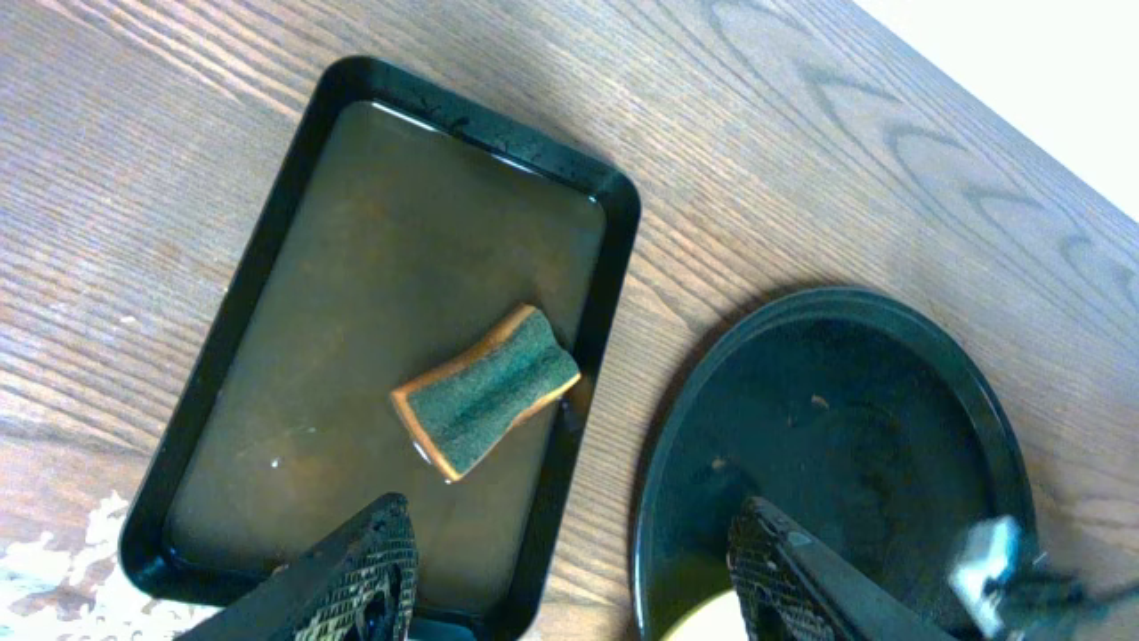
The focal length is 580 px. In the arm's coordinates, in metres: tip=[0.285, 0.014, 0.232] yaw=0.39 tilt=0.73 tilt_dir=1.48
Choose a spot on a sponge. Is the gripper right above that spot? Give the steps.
Sponge: pixel (488, 392)
Going straight down, the gripper lands at: (402, 455)
Gap right in the picture ≈ 0.041 m
Gap up in the picture ≈ 0.034 m
Picture right, in the arm's axes = (cos(yaw), sin(yaw)) = (cos(0.39), sin(0.39)) = (0.925, 0.380)
Picture up, in the arm's axes = (-sin(yaw), cos(yaw)) = (-0.380, 0.925)
Move = gap right × picture right + gap up × picture up = 0.041 × (0.925, 0.380) + 0.034 × (-0.380, 0.925) = (0.025, 0.047) m
Target = tip + move = (0.285, 0.014) + (0.025, 0.047) = (0.310, 0.061) m
Length of the move = √(0.025² + 0.047²) = 0.053 m
Lined up (within 0.02 m)? 0.053 ≥ 0.02, so no
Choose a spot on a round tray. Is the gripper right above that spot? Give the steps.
Round tray: pixel (837, 410)
Going straight down, the gripper lands at: (402, 455)
Gap right in the picture ≈ 0.307 m
Gap up in the picture ≈ 0.029 m
Picture right, in the arm's axes = (cos(yaw), sin(yaw)) = (cos(0.39), sin(0.39)) = (0.925, 0.380)
Picture up, in the arm's axes = (-sin(yaw), cos(yaw)) = (-0.380, 0.925)
Move = gap right × picture right + gap up × picture up = 0.307 × (0.925, 0.380) + 0.029 × (-0.380, 0.925) = (0.273, 0.143) m
Target = tip + move = (0.285, 0.014) + (0.273, 0.143) = (0.558, 0.157) m
Length of the move = √(0.273² + 0.143²) = 0.308 m
Lined up (within 0.02 m)? 0.308 ≥ 0.02, so no
